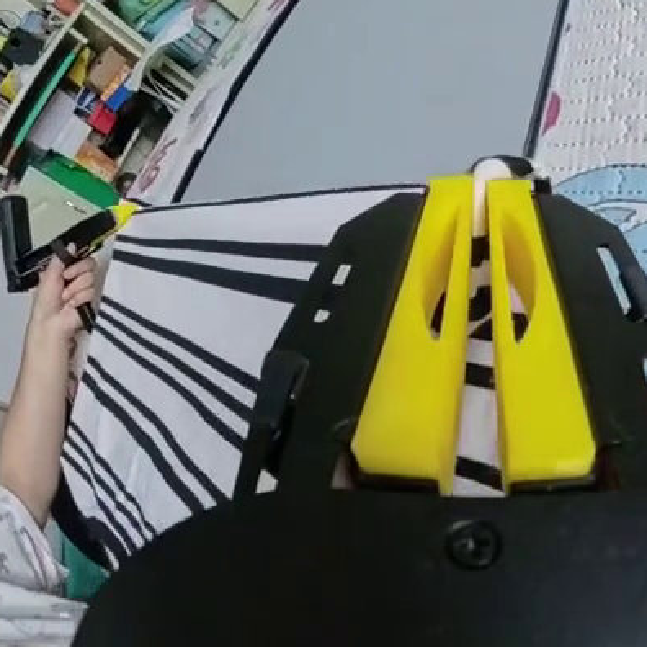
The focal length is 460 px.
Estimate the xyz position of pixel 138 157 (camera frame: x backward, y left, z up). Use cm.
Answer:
(-246.8, 108.2, 84.2)

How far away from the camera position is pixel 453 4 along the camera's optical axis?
10.30 inches

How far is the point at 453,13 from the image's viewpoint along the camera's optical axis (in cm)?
25.8

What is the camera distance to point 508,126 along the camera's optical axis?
19.5 cm

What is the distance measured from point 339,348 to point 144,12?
8.281 feet

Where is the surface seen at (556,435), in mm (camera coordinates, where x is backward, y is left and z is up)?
(-62, -32, -18)

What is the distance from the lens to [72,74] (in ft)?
6.72

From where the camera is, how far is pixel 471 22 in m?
0.24

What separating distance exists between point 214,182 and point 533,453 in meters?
0.45

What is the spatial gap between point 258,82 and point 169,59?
1924 mm

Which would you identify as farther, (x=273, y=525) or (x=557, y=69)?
(x=557, y=69)

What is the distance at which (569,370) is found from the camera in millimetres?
67

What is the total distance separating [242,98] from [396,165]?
1.083ft

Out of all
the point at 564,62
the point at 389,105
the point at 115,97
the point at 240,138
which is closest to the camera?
the point at 564,62

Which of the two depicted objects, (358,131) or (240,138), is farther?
(240,138)

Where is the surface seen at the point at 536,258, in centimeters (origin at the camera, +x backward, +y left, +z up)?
(-8.4, -4.1, 1.2)

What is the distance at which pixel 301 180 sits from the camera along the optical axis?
32.3 centimetres

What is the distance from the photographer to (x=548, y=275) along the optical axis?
0.08 meters

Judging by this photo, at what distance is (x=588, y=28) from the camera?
0.18 meters

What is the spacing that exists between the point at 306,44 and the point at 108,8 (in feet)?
7.05

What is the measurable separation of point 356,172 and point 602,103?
0.15m

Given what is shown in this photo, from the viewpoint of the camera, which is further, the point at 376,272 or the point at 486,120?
the point at 486,120

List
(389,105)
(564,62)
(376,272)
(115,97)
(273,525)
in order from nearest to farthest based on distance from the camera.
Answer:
1. (273,525)
2. (376,272)
3. (564,62)
4. (389,105)
5. (115,97)
